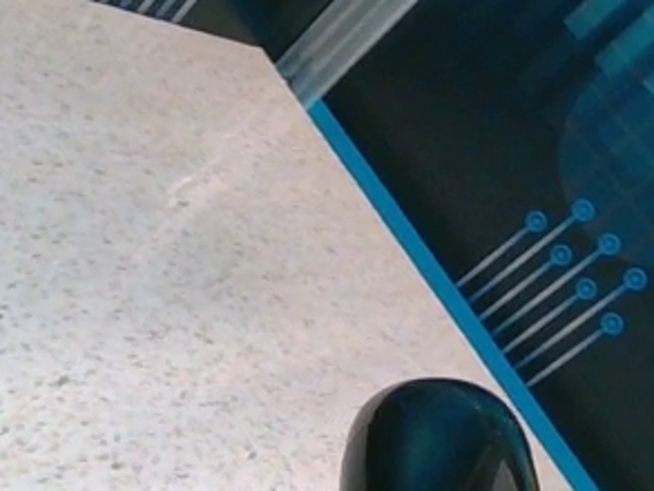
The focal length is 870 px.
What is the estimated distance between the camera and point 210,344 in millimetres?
476

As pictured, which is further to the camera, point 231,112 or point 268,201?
point 231,112

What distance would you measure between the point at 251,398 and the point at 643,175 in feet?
1.325

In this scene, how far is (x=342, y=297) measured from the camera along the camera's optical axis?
2.008 feet

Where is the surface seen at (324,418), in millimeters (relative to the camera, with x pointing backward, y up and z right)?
(-503, -100, 0)

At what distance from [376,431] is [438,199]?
2.368 ft

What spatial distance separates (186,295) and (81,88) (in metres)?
0.157

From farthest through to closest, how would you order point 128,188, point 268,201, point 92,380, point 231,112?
point 231,112, point 268,201, point 128,188, point 92,380

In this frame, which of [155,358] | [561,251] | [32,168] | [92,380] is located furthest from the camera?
[561,251]

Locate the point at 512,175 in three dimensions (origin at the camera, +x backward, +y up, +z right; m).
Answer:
(-0.759, 0.062, 0.165)

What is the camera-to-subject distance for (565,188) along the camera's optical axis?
0.733 metres

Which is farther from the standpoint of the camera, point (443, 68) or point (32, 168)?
point (443, 68)

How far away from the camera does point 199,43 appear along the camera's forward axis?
719mm

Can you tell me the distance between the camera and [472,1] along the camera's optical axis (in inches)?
30.43

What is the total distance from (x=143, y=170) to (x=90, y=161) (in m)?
0.040

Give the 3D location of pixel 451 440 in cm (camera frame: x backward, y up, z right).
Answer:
(-8.1, -1.8, 1.2)

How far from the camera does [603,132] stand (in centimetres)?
71.4

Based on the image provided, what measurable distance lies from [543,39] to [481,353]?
277 mm

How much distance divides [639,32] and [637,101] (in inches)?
2.22

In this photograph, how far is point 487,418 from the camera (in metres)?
0.085

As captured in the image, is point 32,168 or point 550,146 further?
point 550,146

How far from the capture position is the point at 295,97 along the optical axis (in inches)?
30.98

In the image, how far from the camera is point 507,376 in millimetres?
746
